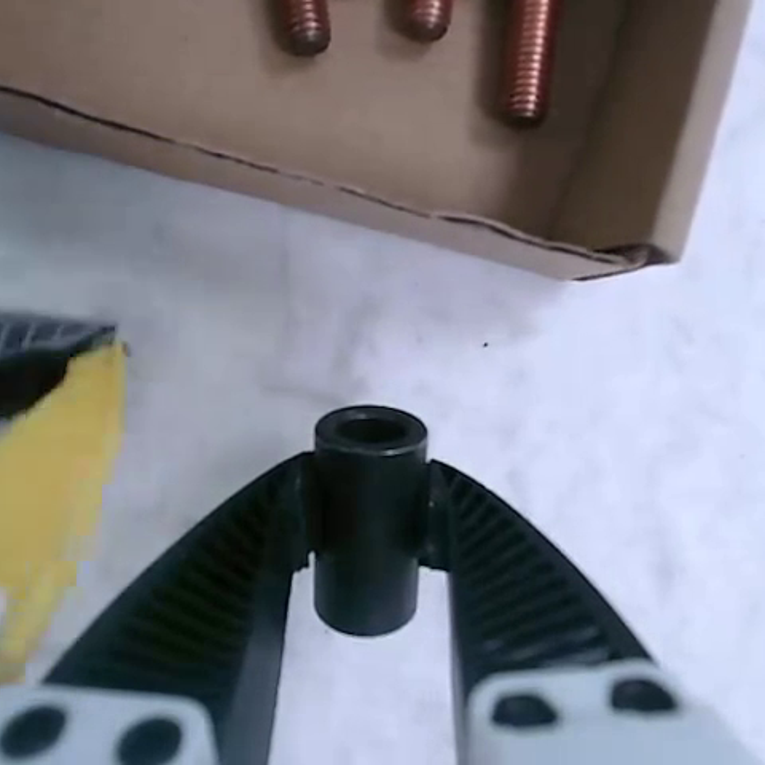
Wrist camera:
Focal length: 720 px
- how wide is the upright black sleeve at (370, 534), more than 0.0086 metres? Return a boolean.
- true
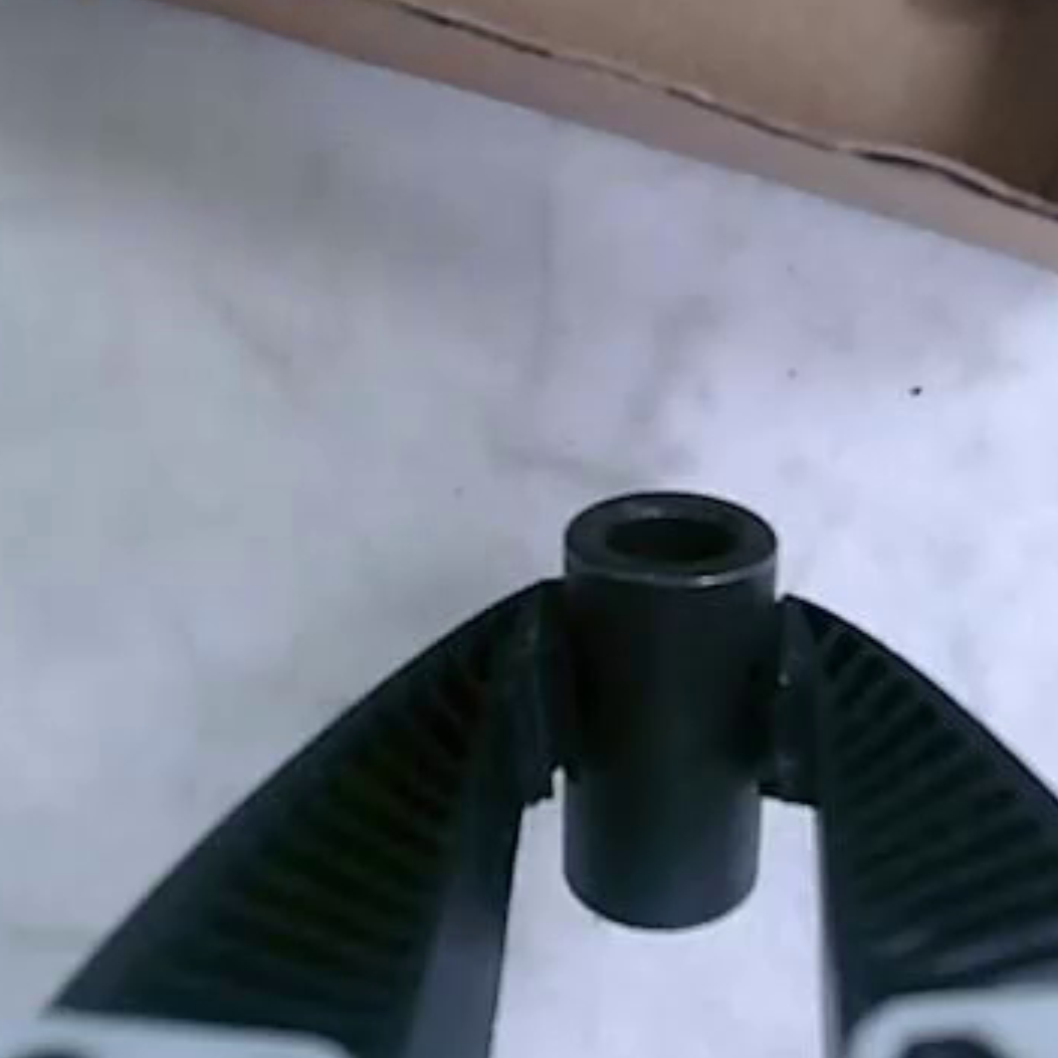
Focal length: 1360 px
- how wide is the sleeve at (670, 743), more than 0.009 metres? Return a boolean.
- true
